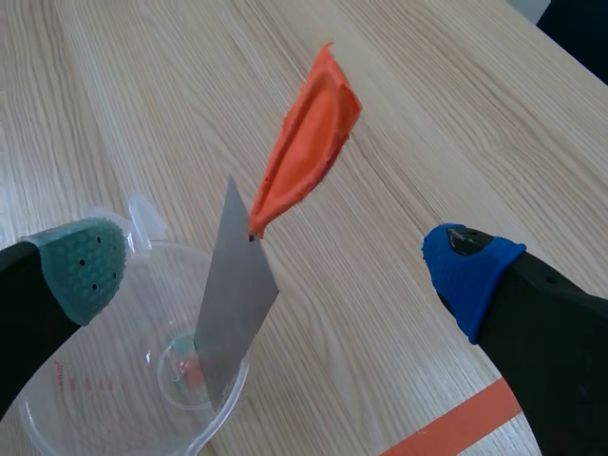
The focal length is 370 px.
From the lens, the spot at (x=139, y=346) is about 24.3 centimeters away.
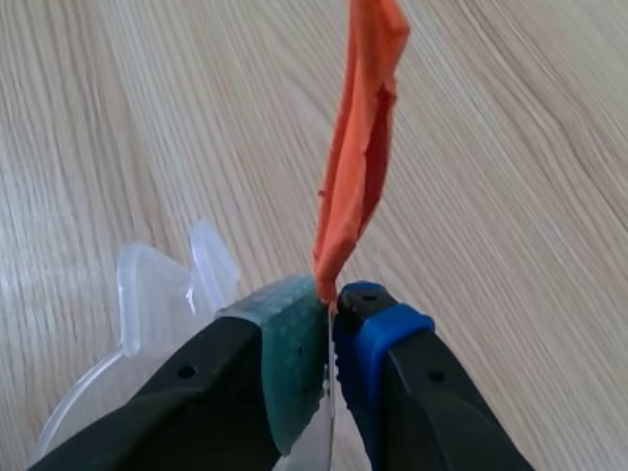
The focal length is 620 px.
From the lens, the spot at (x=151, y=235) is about 29.7 centimeters away.
